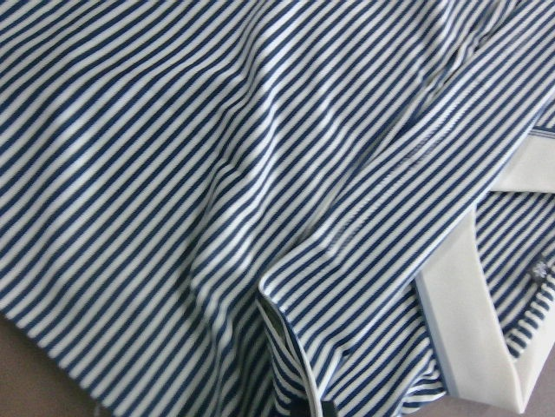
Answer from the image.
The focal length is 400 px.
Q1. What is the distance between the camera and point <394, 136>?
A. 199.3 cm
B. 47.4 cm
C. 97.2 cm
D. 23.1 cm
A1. D

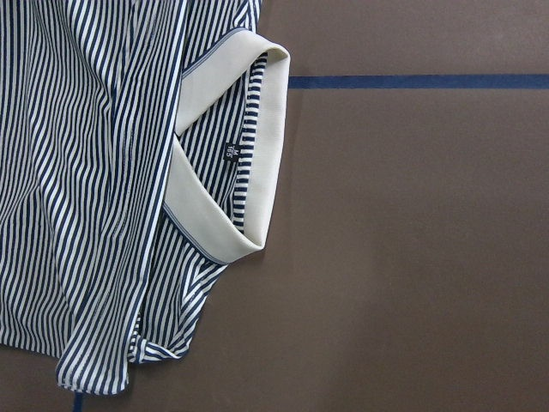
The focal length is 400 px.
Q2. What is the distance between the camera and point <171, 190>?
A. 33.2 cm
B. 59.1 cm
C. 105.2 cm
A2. A

